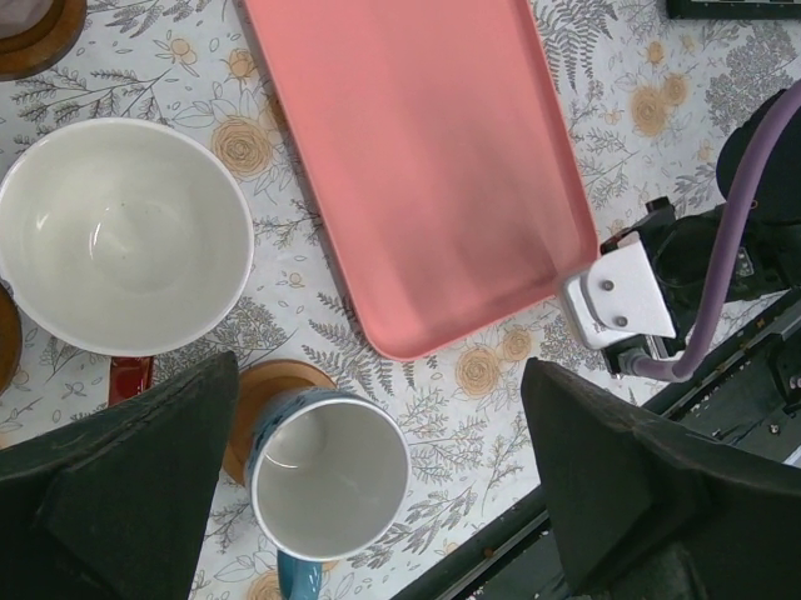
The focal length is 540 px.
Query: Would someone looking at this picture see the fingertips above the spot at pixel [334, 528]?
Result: Yes
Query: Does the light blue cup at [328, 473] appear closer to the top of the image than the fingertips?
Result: No
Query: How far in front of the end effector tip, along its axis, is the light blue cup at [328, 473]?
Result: 5.6 centimetres
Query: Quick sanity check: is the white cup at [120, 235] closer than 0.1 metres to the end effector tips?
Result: No
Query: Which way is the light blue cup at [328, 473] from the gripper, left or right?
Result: Left
